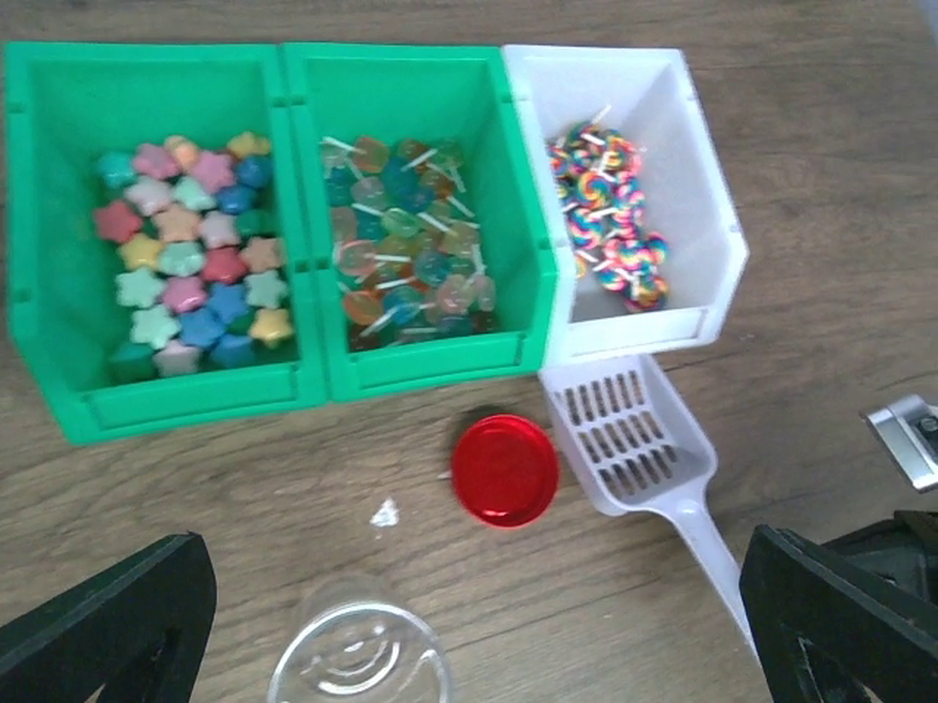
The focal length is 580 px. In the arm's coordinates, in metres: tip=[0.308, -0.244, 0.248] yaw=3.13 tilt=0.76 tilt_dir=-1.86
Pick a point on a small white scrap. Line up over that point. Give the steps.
Small white scrap: pixel (386, 519)
Spot straight below the gripper: (372, 540)
Error right in the picture ≈ 0.007 m
Error up in the picture ≈ 0.011 m
Picture right, in the arm's axes = (cos(yaw), sin(yaw)) = (cos(3.13), sin(3.13)) = (-1.000, 0.012)
Picture up, in the arm's axes = (-sin(yaw), cos(yaw)) = (-0.012, -1.000)
Move = error right * picture right + error up * picture up = 0.007 * (-1.000, 0.012) + 0.011 * (-0.012, -1.000) = (-0.007, -0.011) m
New position = tip + move = (0.308, -0.244) + (-0.007, -0.011) = (0.301, -0.255) m
Length of the move = sqrt((-0.007)^2 + (-0.011)^2) = 0.013 m
Lined up before the move (within 0.02 m)? 0.013 < 0.02, so yes
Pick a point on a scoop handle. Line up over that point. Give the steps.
Scoop handle: pixel (689, 513)
Spot straight below the gripper: (372, 540)
Error right in the picture ≈ 0.182 m
Error up in the picture ≈ 0.013 m
Picture right, in the arm's axes = (cos(yaw), sin(yaw)) = (cos(3.13), sin(3.13)) = (-1.000, 0.012)
Picture up, in the arm's axes = (-sin(yaw), cos(yaw)) = (-0.012, -1.000)
Move = error right * picture right + error up * picture up = 0.182 * (-1.000, 0.012) + 0.013 * (-0.012, -1.000) = (-0.182, -0.011) m
New position = tip + move = (0.308, -0.244) + (-0.182, -0.011) = (0.126, -0.255) m
Length of the move = sqrt((-0.182)^2 + (-0.011)^2) = 0.182 m
Lined up before the move (within 0.02 m)? 0.182 >= 0.02, so no
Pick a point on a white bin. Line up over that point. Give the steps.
White bin: pixel (562, 84)
Spot straight below the gripper: (372, 540)
Error right in the picture ≈ 0.100 m
Error up in the picture ≈ 0.270 m
Picture right, in the arm's axes = (cos(yaw), sin(yaw)) = (cos(3.13), sin(3.13)) = (-1.000, 0.012)
Picture up, in the arm's axes = (-sin(yaw), cos(yaw)) = (-0.012, -1.000)
Move = error right * picture right + error up * picture up = 0.100 * (-1.000, 0.012) + 0.270 * (-0.012, -1.000) = (-0.103, -0.269) m
New position = tip + move = (0.308, -0.244) + (-0.103, -0.269) = (0.205, -0.513) m
Length of the move = sqrt((-0.103)^2 + (-0.269)^2) = 0.288 m
Lined up before the move (within 0.02 m)? 0.288 >= 0.02, so no
